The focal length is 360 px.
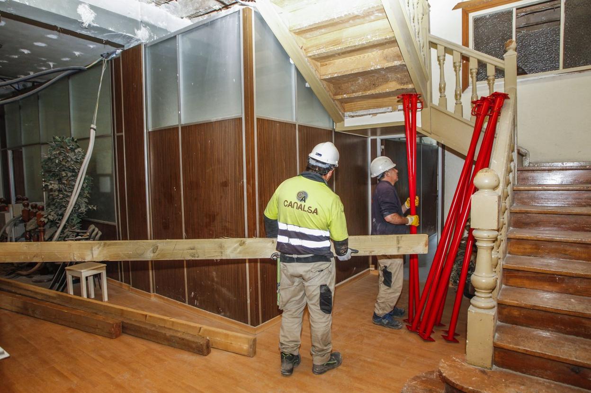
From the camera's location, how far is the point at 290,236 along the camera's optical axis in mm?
2348

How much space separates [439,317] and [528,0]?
388cm

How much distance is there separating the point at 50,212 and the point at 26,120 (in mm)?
2663

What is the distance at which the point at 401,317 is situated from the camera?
135 inches

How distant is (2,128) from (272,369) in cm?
750

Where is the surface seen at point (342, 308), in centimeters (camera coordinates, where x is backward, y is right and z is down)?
(-371, 49, 116)

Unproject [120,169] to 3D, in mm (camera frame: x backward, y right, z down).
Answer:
(-4422, -2179, -339)

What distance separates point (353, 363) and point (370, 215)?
264 cm

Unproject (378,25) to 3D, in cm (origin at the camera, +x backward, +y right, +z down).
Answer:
(-272, 63, -131)

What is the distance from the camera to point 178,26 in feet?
14.1

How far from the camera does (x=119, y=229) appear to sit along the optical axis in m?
4.55

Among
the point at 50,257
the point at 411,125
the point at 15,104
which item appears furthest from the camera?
the point at 15,104

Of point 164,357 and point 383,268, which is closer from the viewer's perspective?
point 164,357

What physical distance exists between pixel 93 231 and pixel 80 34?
7.93ft

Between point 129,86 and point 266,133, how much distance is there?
2037 mm

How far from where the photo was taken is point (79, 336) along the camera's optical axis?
309 centimetres

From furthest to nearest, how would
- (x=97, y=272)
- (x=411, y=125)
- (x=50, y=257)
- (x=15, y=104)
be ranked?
(x=15, y=104) → (x=97, y=272) → (x=411, y=125) → (x=50, y=257)

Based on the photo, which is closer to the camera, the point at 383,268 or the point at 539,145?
the point at 383,268

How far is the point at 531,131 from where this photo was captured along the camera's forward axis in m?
4.20

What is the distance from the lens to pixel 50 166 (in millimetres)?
4656

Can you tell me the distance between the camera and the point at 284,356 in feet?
8.16

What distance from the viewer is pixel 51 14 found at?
3.39m

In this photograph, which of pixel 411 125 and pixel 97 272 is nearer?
pixel 411 125
